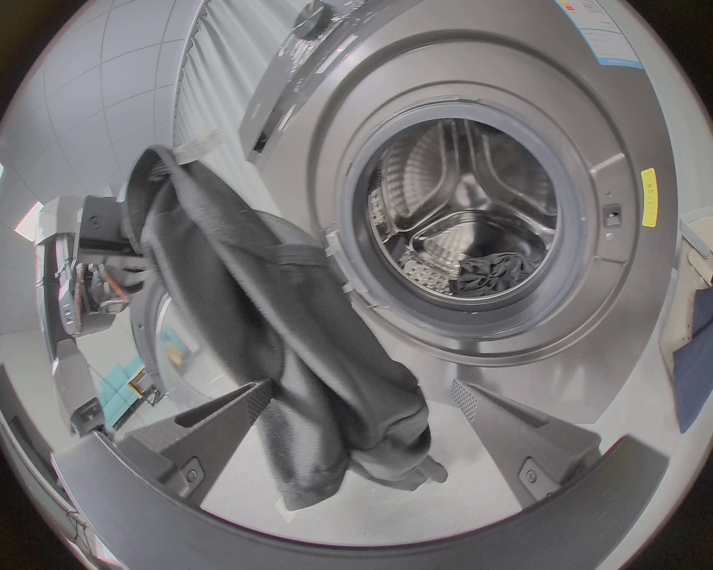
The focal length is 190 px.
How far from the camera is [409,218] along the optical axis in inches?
21.59

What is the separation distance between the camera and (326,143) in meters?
0.23

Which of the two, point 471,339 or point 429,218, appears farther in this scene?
point 429,218

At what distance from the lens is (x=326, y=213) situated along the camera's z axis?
1.050ft

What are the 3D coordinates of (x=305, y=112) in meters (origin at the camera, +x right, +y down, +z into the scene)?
(-0.071, -0.236, 0.205)

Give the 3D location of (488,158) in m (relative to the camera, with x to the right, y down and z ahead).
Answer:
(0.282, -0.272, 0.319)

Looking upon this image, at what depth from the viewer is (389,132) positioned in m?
0.18

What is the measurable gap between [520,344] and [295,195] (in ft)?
1.45

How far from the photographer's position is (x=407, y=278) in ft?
1.25

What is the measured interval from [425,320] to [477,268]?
0.21 meters

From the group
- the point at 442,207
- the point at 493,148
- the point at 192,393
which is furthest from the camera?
the point at 442,207

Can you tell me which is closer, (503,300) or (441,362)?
(503,300)

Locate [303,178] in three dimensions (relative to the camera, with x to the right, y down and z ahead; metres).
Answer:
(-0.089, -0.177, 0.289)

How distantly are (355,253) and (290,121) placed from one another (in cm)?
23.7

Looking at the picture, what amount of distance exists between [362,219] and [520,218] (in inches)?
14.76

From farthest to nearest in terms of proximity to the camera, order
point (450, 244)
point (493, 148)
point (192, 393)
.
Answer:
point (450, 244) > point (493, 148) > point (192, 393)

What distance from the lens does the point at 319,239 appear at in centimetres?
36.1

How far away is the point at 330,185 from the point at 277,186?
5.19 inches

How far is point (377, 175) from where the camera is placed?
0.893 feet

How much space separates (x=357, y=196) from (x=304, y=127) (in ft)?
0.43

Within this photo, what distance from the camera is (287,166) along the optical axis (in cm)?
29.0

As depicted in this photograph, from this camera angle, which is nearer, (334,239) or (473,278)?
(334,239)

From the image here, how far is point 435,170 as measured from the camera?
0.41m
